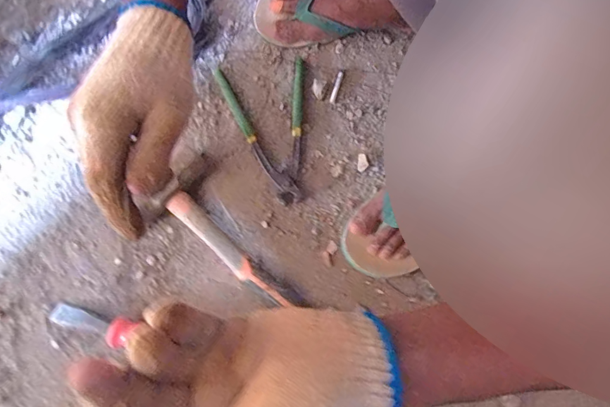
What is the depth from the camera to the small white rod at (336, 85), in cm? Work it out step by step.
Edge pixels: (342, 70), (331, 103)
True span across the line of sight ≈ 5.3 cm
Apparent span = √((342 − 331)² + (103 − 70)²) = 35 px
Focal length ≈ 410 px
Depth = focal length × true span ÷ apparent span = 410 × 5.3 ÷ 35 = 62.1 cm
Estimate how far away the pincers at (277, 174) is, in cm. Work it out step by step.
Edge pixels: (216, 66), (300, 200)
True span across the line of sight ≈ 22.3 cm
Apparent span = √((300 − 216)² + (200 − 66)²) = 158 px
Depth = focal length × true span ÷ apparent span = 410 × 22.3 ÷ 158 = 57.9 cm
